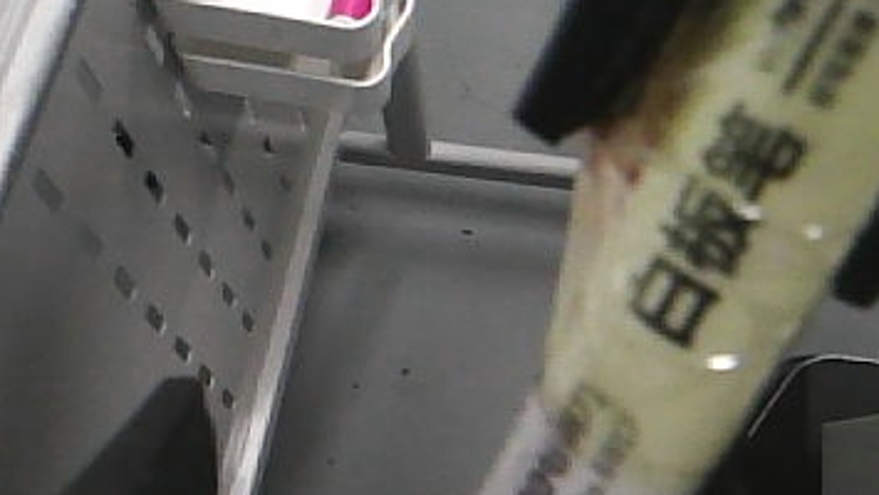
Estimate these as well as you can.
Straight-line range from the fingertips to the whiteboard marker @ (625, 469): 0.019 metres.
